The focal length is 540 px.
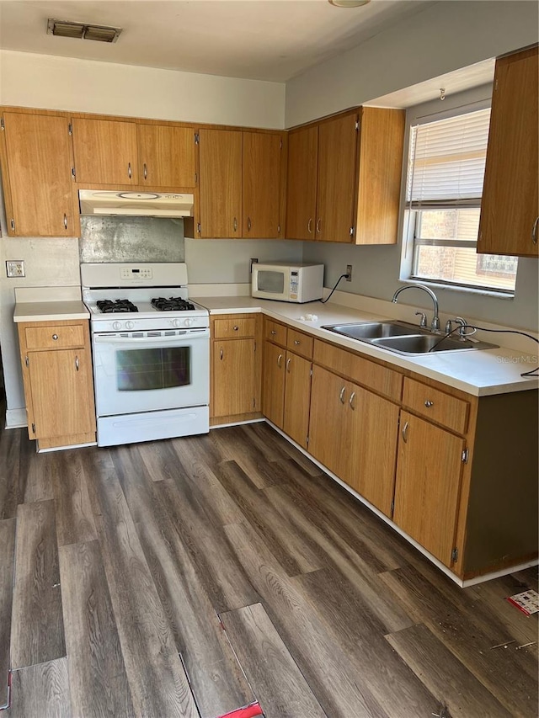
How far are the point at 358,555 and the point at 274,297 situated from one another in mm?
2191

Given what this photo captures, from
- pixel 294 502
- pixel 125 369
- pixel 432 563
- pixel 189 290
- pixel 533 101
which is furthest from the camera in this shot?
pixel 189 290

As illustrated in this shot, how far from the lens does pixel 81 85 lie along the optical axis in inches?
141

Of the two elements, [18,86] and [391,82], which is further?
[18,86]

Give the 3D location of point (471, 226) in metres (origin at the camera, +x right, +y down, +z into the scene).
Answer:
(1.13, -0.75, 3.00)

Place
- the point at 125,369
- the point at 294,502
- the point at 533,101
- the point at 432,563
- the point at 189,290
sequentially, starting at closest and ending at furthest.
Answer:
the point at 533,101 < the point at 432,563 < the point at 294,502 < the point at 125,369 < the point at 189,290

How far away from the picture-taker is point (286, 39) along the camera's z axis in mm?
3139

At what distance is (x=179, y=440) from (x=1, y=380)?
229cm

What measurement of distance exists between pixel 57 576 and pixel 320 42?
3207 mm

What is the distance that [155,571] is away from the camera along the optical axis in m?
2.42

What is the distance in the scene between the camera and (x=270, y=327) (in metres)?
3.89

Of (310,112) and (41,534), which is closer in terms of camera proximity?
(41,534)

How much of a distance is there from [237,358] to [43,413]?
54.4 inches

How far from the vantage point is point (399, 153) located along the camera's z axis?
3365 millimetres

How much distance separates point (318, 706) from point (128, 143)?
350 cm

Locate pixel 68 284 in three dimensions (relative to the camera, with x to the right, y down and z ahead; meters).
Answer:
(-1.49, -0.55, 3.96)

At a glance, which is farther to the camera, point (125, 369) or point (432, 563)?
point (125, 369)

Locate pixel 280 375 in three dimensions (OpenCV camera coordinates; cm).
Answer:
(8, 12, 382)

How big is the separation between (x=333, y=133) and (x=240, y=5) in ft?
3.67

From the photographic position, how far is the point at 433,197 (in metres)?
3.20

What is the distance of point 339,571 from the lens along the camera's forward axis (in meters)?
2.45

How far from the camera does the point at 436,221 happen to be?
10.6 feet

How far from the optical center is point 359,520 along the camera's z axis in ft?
9.42
